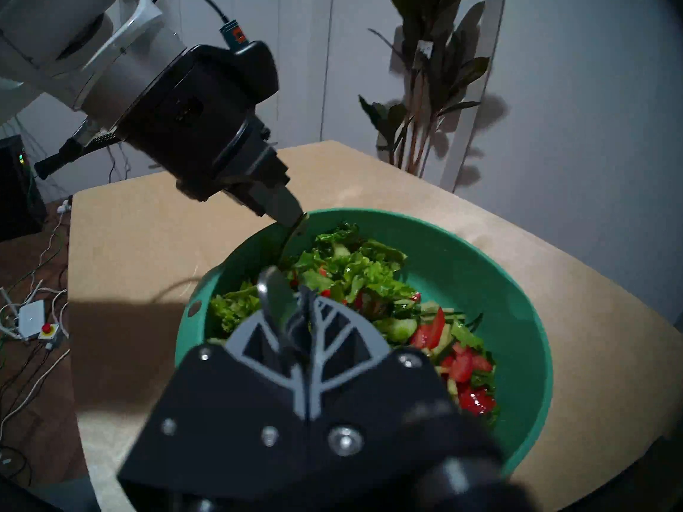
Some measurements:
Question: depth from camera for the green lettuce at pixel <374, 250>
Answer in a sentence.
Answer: The camera sees the green lettuce at pixel <374, 250> at a depth of 28.0 cm.

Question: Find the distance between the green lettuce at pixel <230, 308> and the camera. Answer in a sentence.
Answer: Along the camera's viewing axis, the green lettuce at pixel <230, 308> is 19.0 cm out.

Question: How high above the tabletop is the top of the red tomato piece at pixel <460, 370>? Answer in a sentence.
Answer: Measured up from the tabletop, the highest point of the red tomato piece at pixel <460, 370> is at 4.8 cm.

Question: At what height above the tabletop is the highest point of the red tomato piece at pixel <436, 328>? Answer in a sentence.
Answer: The top of the red tomato piece at pixel <436, 328> is 5.6 cm above the tabletop.

